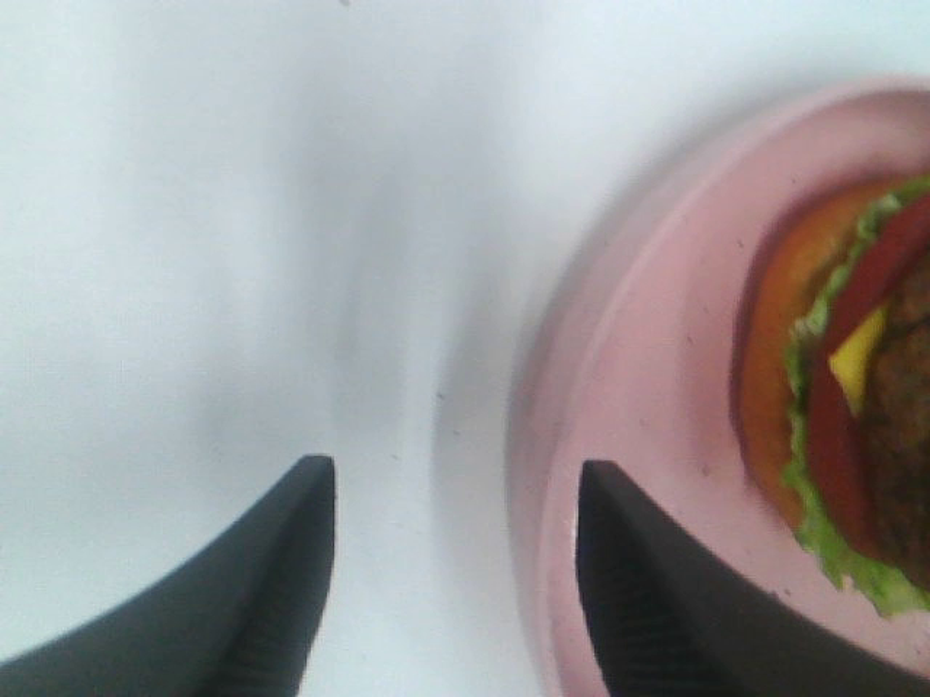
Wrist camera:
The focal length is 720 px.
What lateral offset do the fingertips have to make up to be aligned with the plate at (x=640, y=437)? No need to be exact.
5 centimetres right
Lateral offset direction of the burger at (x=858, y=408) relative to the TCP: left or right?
Right
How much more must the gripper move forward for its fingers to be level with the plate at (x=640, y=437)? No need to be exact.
6 centimetres
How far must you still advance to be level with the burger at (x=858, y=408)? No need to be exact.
4 centimetres
